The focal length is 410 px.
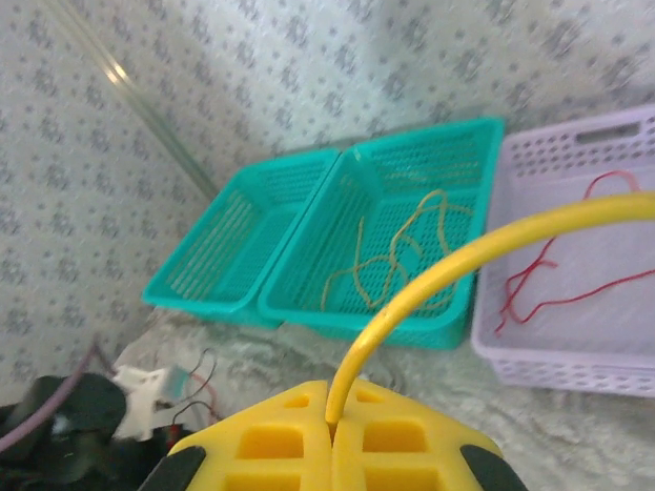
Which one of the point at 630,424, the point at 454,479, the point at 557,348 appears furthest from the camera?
the point at 557,348

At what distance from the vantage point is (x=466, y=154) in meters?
0.609

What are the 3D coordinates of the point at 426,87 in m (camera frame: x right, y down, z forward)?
(0.150, -0.240, 0.622)

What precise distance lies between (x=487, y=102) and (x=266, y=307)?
0.434 m

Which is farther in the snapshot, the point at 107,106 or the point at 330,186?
the point at 107,106

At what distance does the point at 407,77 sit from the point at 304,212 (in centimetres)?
26.0

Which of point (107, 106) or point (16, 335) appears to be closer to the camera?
point (16, 335)

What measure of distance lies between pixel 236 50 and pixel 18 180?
440 millimetres

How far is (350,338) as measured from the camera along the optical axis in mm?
527

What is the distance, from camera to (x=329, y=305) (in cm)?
59.4

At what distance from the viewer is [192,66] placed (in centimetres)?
76.8

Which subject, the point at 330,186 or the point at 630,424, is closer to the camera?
the point at 630,424

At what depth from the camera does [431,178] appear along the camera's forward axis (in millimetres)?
662

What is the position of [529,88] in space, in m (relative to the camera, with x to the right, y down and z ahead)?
(0.281, -0.218, 0.566)

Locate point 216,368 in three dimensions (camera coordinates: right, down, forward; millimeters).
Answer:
(-171, 188, 627)

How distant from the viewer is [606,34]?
1.595 feet

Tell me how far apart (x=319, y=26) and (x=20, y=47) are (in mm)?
537

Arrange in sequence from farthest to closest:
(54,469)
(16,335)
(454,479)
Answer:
1. (16,335)
2. (54,469)
3. (454,479)

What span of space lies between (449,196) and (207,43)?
0.493 metres

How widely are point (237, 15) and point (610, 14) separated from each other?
0.516 meters

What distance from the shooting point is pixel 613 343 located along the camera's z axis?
0.389m

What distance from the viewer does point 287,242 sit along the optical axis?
1.922 feet

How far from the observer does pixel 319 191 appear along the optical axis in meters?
0.633
